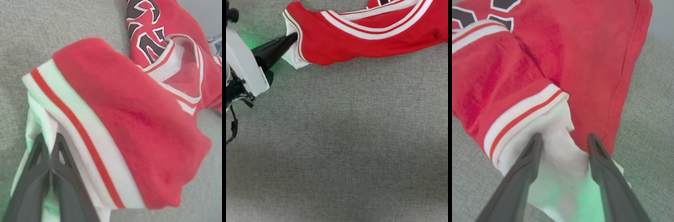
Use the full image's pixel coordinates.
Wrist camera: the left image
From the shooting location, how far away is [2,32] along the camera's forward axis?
111mm

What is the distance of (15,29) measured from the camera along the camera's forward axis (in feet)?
0.39

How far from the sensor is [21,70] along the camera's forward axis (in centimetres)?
11.5

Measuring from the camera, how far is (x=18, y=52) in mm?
117

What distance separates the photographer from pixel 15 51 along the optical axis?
115 millimetres

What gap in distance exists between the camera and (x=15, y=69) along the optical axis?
0.368ft

